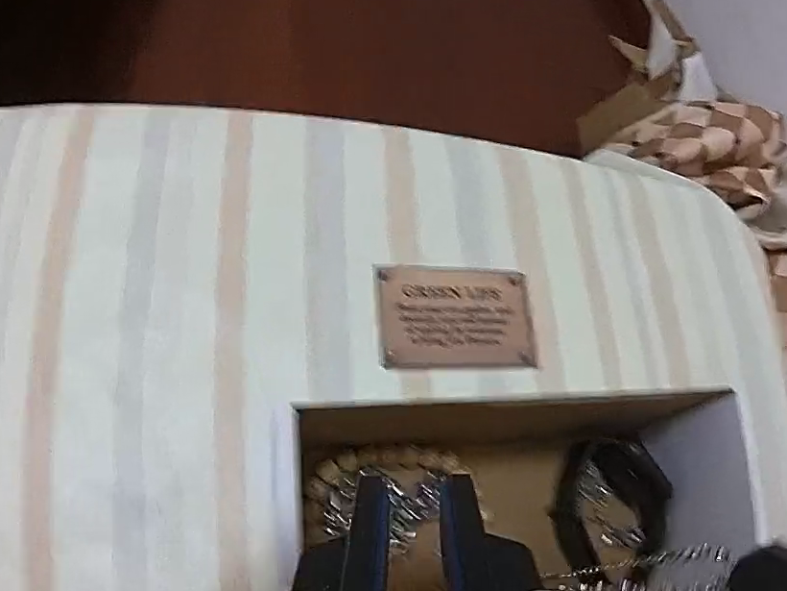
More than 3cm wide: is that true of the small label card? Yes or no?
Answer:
Yes
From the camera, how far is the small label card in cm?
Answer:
Roughly 27.1cm
